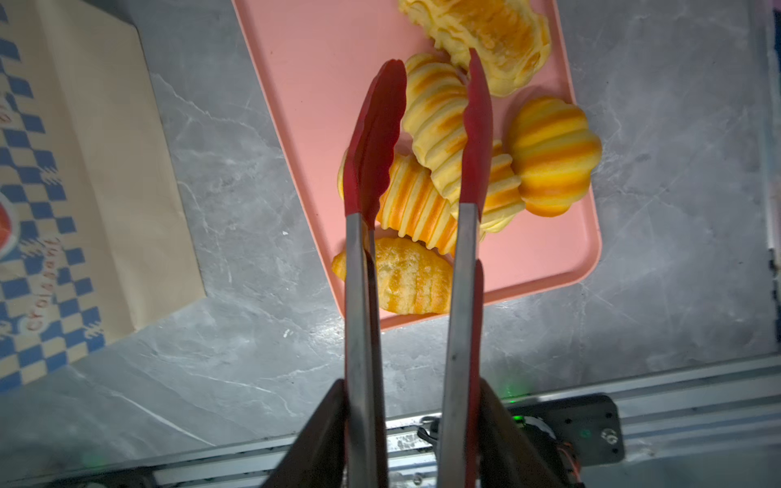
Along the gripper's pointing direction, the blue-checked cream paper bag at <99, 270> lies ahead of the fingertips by 13.6 centimetres.
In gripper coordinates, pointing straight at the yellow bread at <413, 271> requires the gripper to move down.
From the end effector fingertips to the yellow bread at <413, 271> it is 15.4 centimetres.
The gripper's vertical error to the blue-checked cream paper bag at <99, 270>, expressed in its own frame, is 4.1 centimetres down.
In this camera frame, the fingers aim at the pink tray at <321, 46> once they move up.
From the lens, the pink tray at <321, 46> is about 26.1 centimetres away.
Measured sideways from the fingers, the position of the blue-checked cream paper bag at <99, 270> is 26.1 centimetres left.
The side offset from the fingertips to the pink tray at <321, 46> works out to 8.0 centimetres left.
